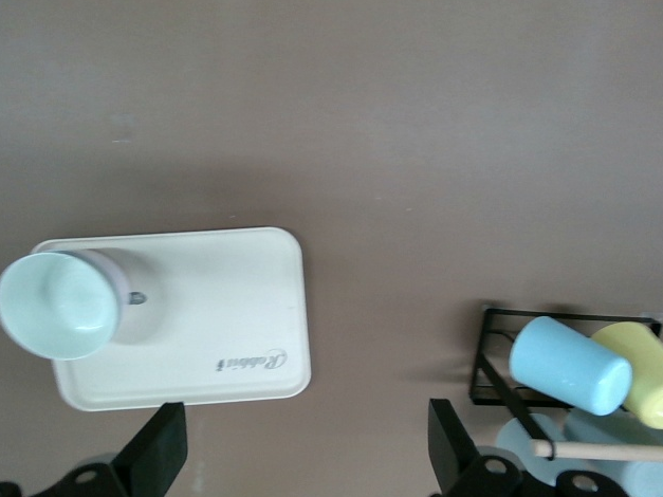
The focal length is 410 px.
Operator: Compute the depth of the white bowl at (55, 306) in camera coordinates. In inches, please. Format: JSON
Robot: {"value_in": 18}
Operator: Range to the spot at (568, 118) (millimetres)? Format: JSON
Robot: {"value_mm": 453}
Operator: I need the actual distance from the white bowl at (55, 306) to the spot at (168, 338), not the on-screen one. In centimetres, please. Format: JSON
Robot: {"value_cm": 13}
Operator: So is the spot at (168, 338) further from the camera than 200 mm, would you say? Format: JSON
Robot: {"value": true}
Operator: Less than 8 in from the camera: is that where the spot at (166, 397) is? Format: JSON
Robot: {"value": false}
